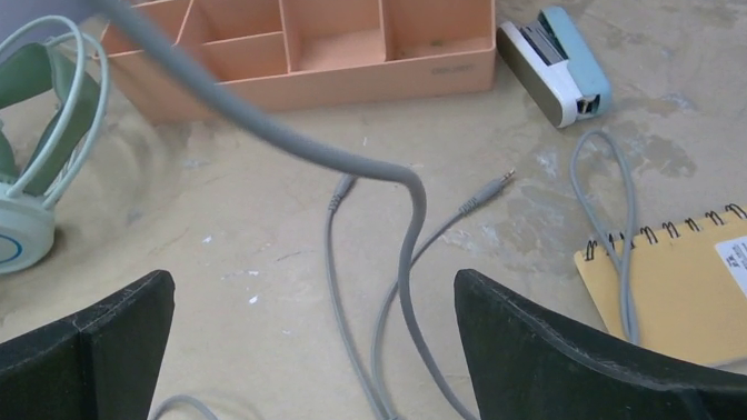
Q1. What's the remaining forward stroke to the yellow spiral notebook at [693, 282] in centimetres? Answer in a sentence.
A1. I'd say 6.5 centimetres.

